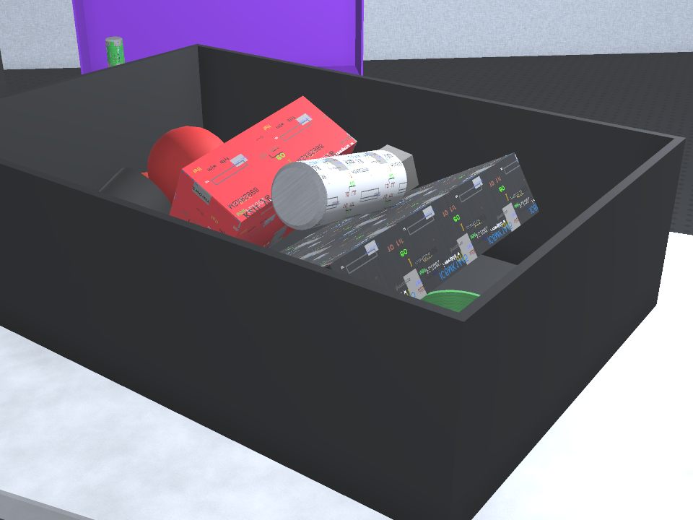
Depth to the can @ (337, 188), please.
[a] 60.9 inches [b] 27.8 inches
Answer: [b] 27.8 inches
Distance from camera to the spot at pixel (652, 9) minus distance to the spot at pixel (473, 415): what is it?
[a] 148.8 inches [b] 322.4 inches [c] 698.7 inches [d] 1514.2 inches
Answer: [a] 148.8 inches
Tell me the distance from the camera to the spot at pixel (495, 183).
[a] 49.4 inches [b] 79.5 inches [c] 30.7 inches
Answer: [c] 30.7 inches
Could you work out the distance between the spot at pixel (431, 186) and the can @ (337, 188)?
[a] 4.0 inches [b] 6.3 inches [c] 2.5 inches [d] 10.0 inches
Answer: [b] 6.3 inches
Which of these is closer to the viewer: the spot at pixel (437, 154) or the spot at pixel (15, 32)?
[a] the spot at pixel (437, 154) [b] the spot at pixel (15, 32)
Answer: [a] the spot at pixel (437, 154)
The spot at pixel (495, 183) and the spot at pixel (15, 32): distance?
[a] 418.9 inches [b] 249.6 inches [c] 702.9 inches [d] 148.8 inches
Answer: [d] 148.8 inches
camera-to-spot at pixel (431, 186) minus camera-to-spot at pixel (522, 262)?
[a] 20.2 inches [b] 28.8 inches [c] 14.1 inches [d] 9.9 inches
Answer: [d] 9.9 inches
